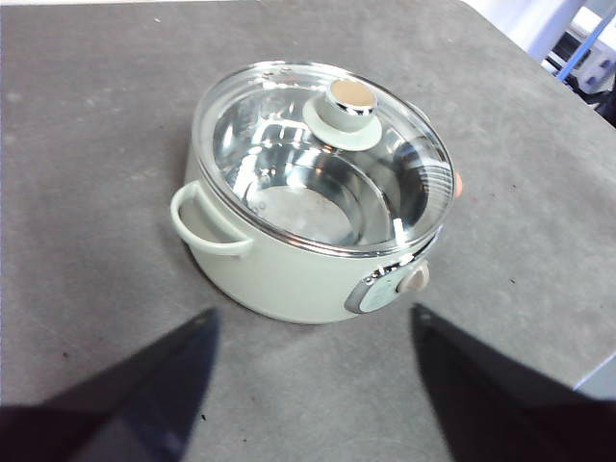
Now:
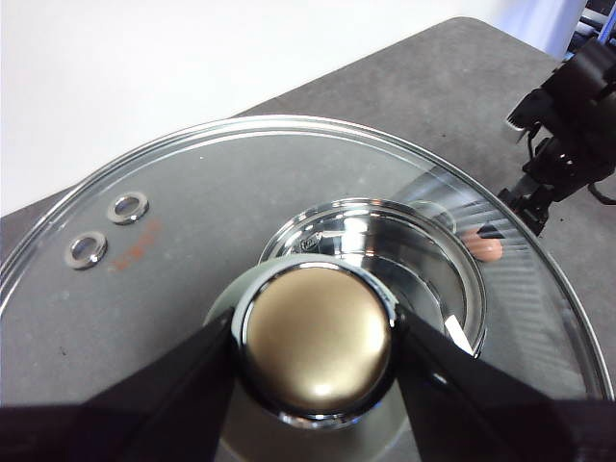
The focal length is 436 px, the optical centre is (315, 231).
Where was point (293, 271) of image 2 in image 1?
moved
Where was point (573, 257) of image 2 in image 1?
[519, 219]
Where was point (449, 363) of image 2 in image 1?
on the gripper
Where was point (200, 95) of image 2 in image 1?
out of view
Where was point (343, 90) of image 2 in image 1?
[327, 17]
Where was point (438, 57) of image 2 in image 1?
[426, 21]
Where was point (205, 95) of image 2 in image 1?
out of view
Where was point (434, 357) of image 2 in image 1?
on the gripper
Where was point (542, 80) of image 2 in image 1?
[517, 70]
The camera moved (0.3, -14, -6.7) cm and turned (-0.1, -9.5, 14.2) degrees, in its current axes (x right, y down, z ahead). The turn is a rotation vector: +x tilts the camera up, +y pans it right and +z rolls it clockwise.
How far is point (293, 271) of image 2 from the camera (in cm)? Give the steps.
In image 1: it moved, so can't triangulate
Estimated depth ≈ 11.5 cm
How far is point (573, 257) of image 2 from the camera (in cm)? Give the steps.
In image 1: (519, 219)
Lens distortion: small
Without the rotation = (519, 219) rotated by (0.1, 9.5, -14.2) degrees = (604, 153)
Parallax in y = 153 − 257 = -104 px
Pixels from centre = 153 − 231 = -78 px
Depth = (focal length × move down − pixels from centre × move ahead) ÷ parallax = (436 × (-14) − (-78) × (-6.7)) ÷ (-104) = (-6104 − 522.6) ÷ (-104) = -6626.6 ÷ (-104) = 63.7 cm
